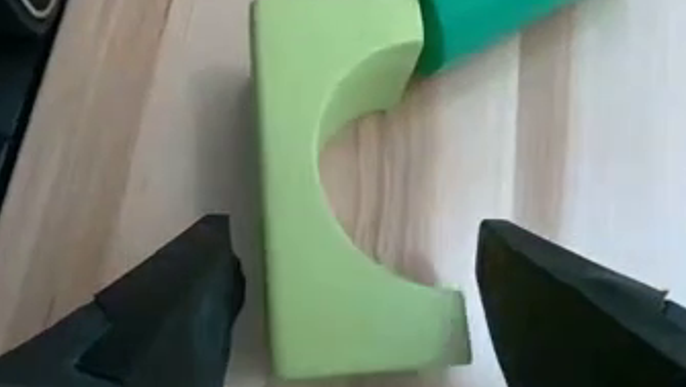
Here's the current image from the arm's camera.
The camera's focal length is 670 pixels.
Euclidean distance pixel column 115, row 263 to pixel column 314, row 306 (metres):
0.04
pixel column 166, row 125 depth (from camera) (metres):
0.13
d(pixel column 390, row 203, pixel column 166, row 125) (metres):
0.05
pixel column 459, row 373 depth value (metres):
0.13
